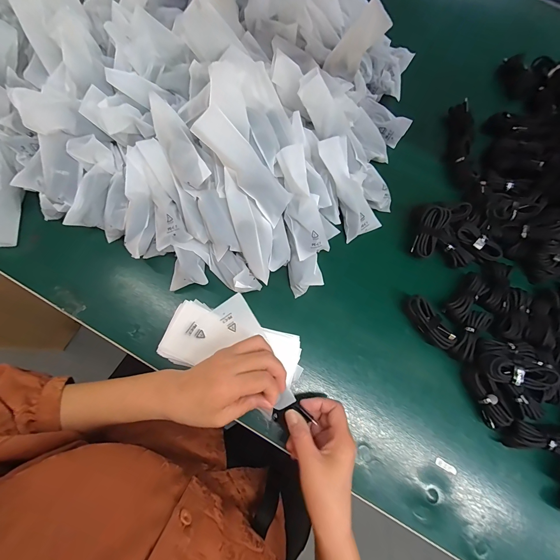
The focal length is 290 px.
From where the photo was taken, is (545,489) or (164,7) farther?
(164,7)

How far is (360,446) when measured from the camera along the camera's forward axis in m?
0.373

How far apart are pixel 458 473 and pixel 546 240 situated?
338 millimetres

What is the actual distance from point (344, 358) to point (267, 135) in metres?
0.321

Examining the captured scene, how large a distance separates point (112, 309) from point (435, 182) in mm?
555

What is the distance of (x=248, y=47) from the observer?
1.481 ft

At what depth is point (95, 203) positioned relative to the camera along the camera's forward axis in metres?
0.413

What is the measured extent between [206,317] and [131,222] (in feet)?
0.553

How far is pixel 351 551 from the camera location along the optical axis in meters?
0.278

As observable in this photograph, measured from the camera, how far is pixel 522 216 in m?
0.432

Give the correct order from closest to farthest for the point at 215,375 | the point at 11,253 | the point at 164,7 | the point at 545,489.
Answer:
the point at 215,375 → the point at 545,489 → the point at 11,253 → the point at 164,7

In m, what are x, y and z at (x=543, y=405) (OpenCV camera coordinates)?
(0.352, 0.168, 0.386)

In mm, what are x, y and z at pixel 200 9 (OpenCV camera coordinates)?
(-113, -387, 413)

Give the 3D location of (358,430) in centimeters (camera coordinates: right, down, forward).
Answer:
(10.3, 19.7, 37.8)

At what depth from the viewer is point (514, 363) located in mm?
360

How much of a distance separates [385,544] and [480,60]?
148.0 cm

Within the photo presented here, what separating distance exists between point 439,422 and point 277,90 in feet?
1.630

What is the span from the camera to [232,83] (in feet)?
1.143

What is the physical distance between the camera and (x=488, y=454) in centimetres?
37.9

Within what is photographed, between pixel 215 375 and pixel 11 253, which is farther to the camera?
pixel 11 253

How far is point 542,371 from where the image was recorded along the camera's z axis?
0.357 meters

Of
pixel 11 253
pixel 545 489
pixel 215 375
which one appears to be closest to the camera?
pixel 215 375
